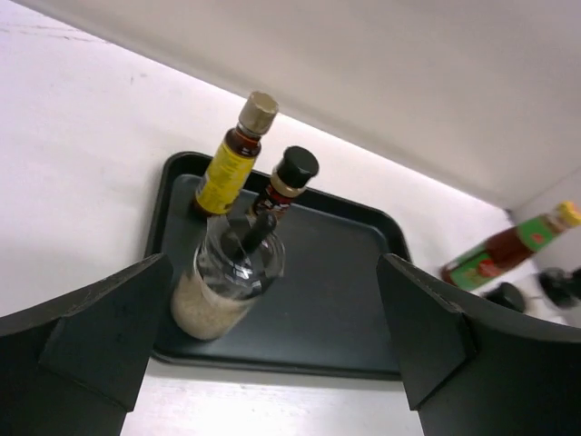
Could you work out the distance between pixel (92, 22) and pixel (176, 291), in centimeters?
42.9

In this picture, how far from the camera is pixel (451, 142), in centimeters?
67.6

Check whether the distance from the camera to pixel (149, 34) exceeds 100 centimeters. Answer yes or no.
no

the depth at pixel (223, 74), in centimeters?
56.6

Which is more close to camera, pixel (176, 291) or pixel (92, 22)?
pixel (176, 291)

What distance separates pixel (223, 74) from pixel (149, 34), in centimeters?
11.9

What is the depth value of pixel (510, 60), in centimeters?
54.2

